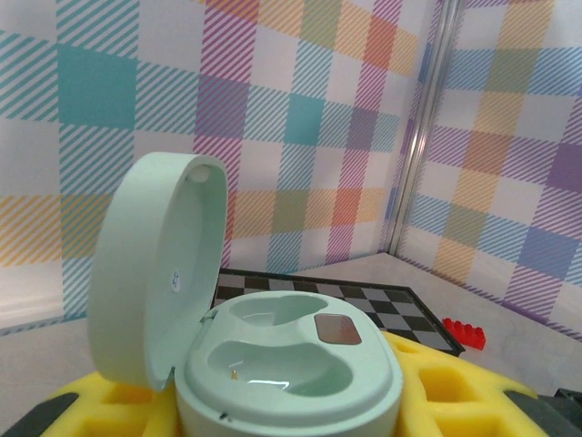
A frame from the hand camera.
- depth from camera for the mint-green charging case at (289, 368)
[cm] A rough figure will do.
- 7 cm
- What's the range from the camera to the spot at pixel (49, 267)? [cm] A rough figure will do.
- 46 cm
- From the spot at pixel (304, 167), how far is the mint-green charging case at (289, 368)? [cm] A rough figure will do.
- 65 cm
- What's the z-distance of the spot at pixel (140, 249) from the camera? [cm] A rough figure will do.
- 5 cm
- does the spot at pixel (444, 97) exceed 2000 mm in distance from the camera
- no
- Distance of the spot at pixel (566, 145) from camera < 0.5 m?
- no
